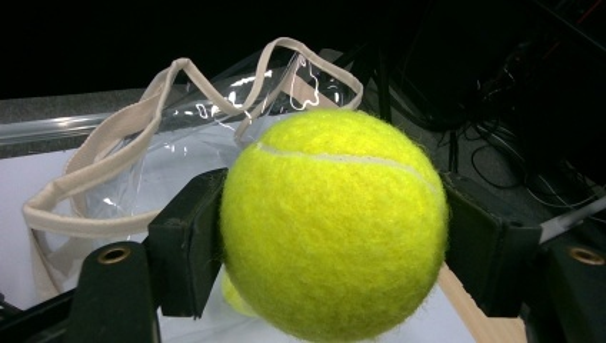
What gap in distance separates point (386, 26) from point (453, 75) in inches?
15.86

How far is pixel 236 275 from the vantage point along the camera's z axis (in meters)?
0.081

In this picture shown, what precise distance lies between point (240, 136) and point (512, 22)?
129.4 cm

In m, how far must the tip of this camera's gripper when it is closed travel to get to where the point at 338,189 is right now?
0.043

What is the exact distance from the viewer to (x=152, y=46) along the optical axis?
1.108 metres

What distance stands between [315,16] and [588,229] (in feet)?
5.039

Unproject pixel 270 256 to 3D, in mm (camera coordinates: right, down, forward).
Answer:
(-7, 20, 72)

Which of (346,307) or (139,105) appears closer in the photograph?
(346,307)

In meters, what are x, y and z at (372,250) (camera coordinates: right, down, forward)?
(0.015, 0.018, 0.069)

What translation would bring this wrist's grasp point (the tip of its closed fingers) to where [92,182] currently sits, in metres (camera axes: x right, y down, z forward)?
(-0.115, -0.001, 0.044)

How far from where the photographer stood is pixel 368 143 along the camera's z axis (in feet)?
0.251

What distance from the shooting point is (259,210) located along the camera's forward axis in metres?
0.074

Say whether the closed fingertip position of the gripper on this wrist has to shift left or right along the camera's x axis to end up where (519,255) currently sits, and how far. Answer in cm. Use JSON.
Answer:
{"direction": "right", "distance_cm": 3.9}

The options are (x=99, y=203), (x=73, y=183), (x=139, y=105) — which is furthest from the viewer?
(x=99, y=203)

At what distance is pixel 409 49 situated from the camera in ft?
4.383

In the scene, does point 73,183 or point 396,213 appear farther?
point 73,183

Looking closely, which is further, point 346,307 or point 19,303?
point 19,303

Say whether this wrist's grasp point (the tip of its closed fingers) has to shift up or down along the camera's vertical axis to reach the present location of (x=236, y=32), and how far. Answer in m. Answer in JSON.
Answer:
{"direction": "up", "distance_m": 0.550}

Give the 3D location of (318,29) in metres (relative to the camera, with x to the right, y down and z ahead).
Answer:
(0.070, -0.636, 1.391)

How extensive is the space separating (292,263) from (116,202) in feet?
1.161

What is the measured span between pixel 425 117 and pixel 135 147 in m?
1.640

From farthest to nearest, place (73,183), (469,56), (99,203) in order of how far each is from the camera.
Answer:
1. (469,56)
2. (99,203)
3. (73,183)

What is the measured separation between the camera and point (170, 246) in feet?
0.222

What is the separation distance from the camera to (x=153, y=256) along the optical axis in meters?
0.069

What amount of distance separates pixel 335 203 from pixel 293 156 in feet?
0.050

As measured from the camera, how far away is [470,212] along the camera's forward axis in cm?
7.8

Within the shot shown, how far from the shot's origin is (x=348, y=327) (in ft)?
0.240
